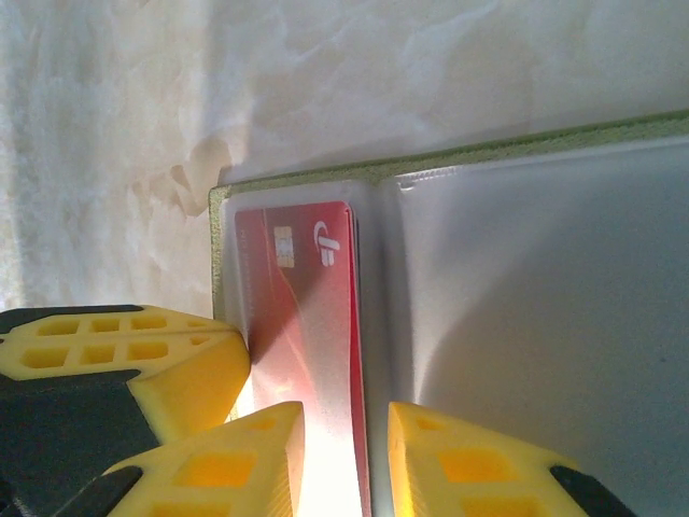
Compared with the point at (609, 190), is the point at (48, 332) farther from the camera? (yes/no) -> Yes.
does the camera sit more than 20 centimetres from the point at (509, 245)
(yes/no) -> No.
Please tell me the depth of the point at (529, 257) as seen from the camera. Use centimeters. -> 8.4 centimetres.
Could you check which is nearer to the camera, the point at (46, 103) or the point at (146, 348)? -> The point at (146, 348).
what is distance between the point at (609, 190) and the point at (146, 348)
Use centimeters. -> 11.8 centimetres.
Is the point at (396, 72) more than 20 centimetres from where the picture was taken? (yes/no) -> No.
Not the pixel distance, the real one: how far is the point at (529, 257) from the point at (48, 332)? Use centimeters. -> 13.1 centimetres.
